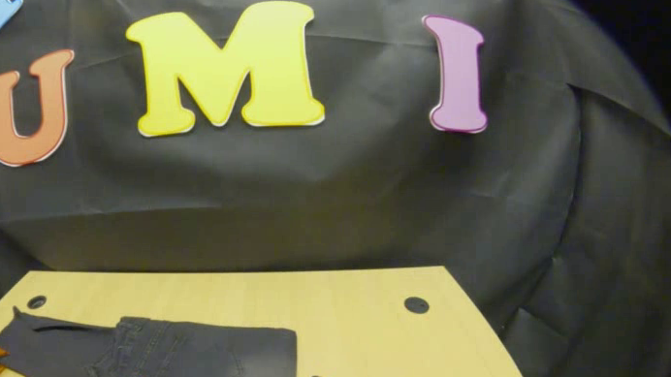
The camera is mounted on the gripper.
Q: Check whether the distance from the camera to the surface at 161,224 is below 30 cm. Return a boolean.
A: False
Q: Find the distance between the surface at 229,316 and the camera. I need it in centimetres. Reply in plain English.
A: The image puts the surface at 229,316 at a depth of 51.3 cm.
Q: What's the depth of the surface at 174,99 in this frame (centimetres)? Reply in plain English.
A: The distance from the camera to the surface at 174,99 is 53.8 cm.
